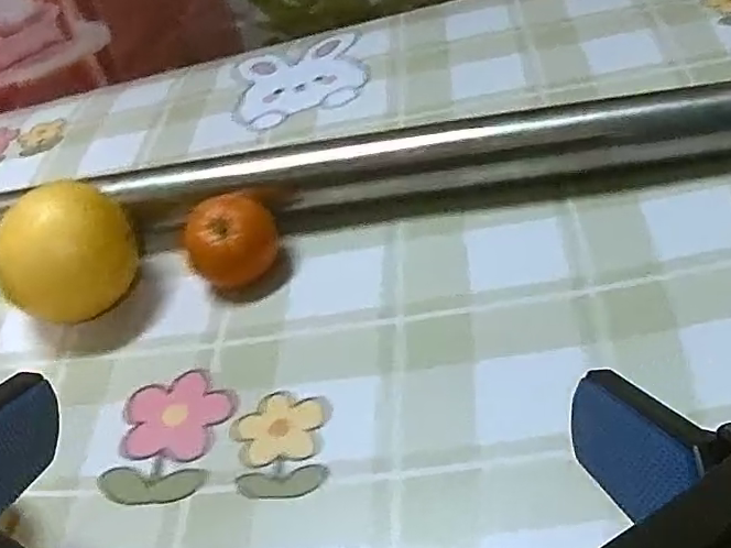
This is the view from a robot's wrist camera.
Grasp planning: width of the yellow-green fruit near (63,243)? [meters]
0.057 m

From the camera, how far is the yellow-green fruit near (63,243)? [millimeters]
302 mm

